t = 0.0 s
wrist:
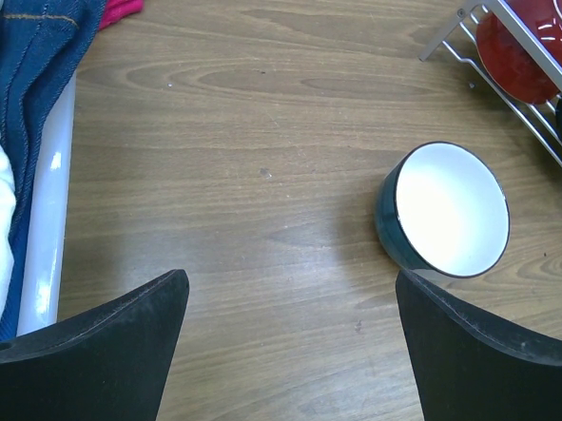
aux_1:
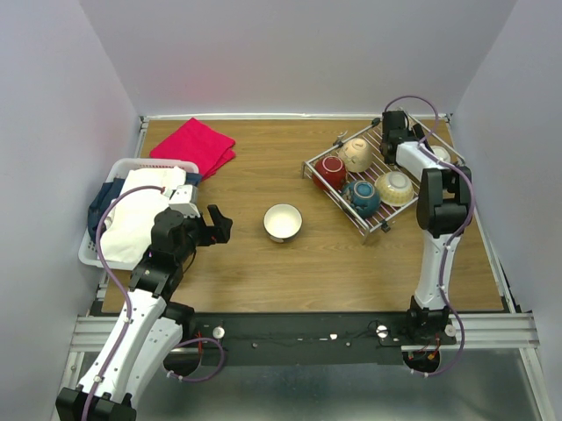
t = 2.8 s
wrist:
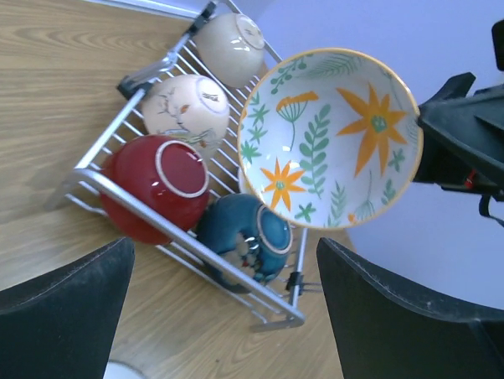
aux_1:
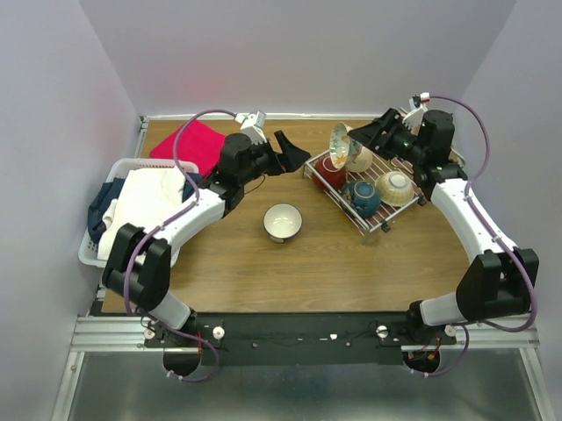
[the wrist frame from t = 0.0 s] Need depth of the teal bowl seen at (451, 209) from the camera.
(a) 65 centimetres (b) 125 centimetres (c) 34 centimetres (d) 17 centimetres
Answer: c
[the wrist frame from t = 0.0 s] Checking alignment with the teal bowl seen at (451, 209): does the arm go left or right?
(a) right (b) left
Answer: a
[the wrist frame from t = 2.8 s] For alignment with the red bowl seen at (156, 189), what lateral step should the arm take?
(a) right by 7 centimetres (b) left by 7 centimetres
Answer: b
